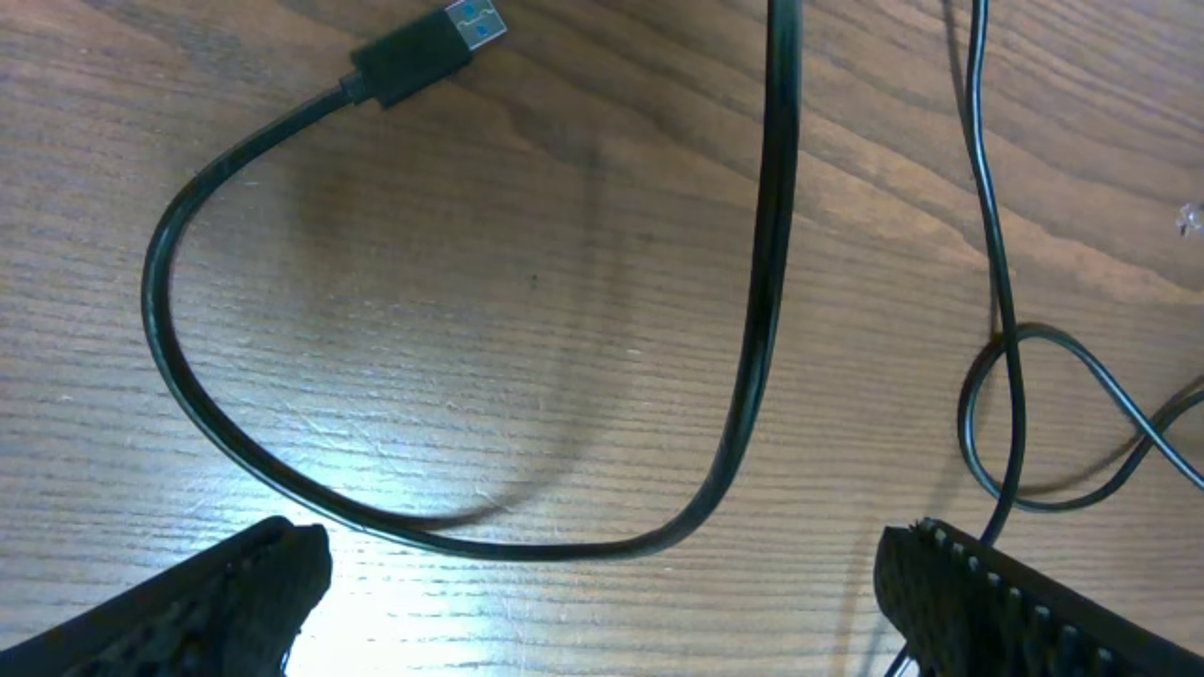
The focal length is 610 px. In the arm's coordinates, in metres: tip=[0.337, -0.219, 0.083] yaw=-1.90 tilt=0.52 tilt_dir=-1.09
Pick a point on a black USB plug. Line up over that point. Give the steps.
Black USB plug: at (427, 47)
Spot straight below the gripper: (488, 426)
Gap right in the picture ~ -0.017 m
Gap up in the picture ~ 0.103 m
Picture right, in the arm's axes = (cos(yaw), sin(yaw)) = (cos(-1.90), sin(-1.90)) = (-0.323, -0.946)
Picture up, in the arm's axes = (-sin(yaw), cos(yaw)) = (0.946, -0.323)
Move = gap right * picture right + gap up * picture up = -0.017 * (-0.323, -0.946) + 0.103 * (0.946, -0.323) = (0.103, -0.017) m
Goal = tip + move = (0.337, -0.219) + (0.103, -0.017) = (0.440, -0.236) m
Length of the move = sqrt(0.103**2 + (-0.017)**2) = 0.104 m
Already lined up (within 0.02 m)? 0.104 >= 0.02, so no
